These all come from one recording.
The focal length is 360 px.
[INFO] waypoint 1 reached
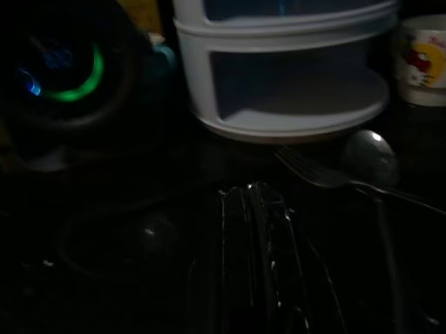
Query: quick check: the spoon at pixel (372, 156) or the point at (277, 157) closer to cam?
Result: The spoon at pixel (372, 156) is in front.
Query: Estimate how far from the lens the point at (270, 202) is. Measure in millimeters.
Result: I'd say 92 millimeters.
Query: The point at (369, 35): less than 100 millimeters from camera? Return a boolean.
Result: False
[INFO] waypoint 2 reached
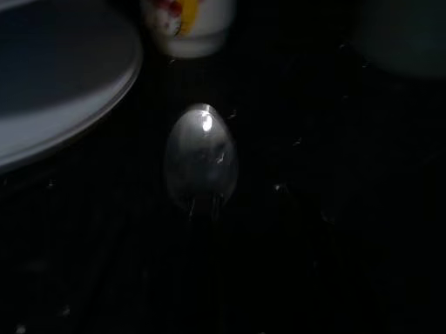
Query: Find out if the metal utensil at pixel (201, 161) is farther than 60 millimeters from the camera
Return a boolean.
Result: True
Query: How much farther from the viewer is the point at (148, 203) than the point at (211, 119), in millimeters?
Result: Just about 56 millimeters.
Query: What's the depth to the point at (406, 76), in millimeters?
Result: Maybe 294 millimeters.
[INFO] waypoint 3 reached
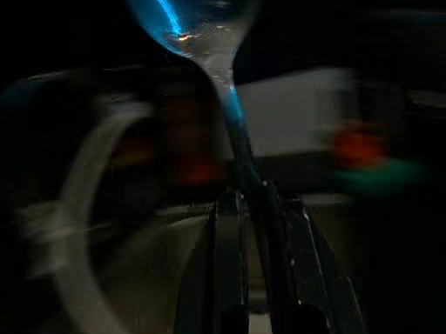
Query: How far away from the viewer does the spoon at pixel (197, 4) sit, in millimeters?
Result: Its depth is about 128 millimeters.
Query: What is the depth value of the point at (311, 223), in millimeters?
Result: Roughly 87 millimeters from the viewpoint.
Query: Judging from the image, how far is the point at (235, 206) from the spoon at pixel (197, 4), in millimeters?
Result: Best guess: 79 millimeters.
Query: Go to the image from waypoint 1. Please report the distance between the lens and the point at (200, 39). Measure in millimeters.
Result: Its depth is about 315 millimeters.
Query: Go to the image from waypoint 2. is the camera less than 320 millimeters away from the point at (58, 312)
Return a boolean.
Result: True
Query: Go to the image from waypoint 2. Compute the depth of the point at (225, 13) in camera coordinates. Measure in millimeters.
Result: Depth: 278 millimeters.
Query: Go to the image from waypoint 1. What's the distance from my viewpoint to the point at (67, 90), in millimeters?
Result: Depth: 318 millimeters.
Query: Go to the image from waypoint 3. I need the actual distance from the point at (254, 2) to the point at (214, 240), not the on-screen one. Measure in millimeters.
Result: ~92 millimeters
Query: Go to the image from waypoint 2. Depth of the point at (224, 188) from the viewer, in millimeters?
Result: 131 millimeters.
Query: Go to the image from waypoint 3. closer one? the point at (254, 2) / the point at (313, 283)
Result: Closer: the point at (313, 283)
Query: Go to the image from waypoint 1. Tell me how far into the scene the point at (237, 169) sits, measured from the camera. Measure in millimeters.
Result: Close to 329 millimeters.
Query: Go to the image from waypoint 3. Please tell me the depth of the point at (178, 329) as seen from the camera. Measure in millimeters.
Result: The camera is 69 millimeters from the point at (178, 329).
